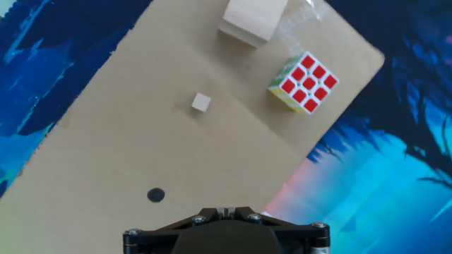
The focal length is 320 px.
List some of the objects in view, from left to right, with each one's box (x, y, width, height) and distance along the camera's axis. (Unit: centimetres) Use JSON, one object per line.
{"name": "black round disc", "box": [147, 188, 18, 14], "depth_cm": 43.6}
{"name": "small wooden cube", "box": [192, 93, 19, 19], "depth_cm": 40.9}
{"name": "large wooden block", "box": [219, 0, 68, 48], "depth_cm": 36.4}
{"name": "rubik's cube", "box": [268, 52, 71, 62], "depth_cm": 38.5}

